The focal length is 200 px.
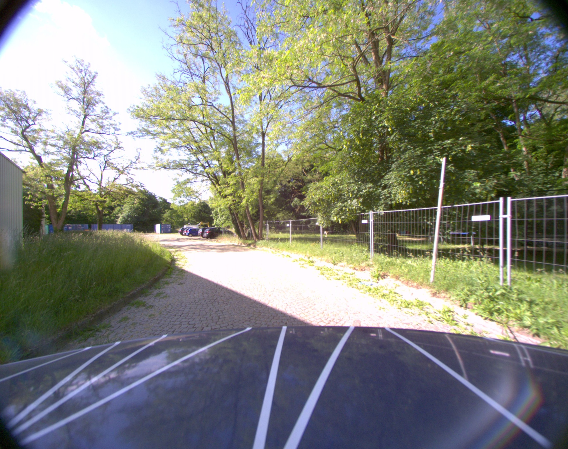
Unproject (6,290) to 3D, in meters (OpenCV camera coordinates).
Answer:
(-4.22, 0.96, 3.02)

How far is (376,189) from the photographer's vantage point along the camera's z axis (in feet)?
24.4

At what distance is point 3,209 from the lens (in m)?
8.32

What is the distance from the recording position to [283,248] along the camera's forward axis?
1319cm

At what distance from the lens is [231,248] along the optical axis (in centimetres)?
1606

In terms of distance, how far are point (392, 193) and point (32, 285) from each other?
8.62 metres

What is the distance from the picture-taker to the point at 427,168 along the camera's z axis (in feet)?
18.1

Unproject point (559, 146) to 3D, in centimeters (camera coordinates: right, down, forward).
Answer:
(1462, -424, 1064)

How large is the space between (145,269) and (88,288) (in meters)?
2.82

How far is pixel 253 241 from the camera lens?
56.9 ft

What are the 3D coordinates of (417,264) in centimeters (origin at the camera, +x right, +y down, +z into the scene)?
(519, 148, 782)

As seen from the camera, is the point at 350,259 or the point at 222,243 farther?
the point at 222,243

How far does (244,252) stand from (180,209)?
63.0m

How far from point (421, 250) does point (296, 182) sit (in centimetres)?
3164

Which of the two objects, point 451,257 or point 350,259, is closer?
point 350,259

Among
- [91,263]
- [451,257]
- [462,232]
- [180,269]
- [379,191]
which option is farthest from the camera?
[451,257]

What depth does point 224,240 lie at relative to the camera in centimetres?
2268

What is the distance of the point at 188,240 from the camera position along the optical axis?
26063mm

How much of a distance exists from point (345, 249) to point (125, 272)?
1088cm

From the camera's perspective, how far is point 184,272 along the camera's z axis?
800 centimetres

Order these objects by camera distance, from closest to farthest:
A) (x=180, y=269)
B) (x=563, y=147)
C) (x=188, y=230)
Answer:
(x=180, y=269) < (x=563, y=147) < (x=188, y=230)

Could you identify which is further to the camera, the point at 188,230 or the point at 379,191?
the point at 188,230

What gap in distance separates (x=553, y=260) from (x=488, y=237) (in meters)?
5.93
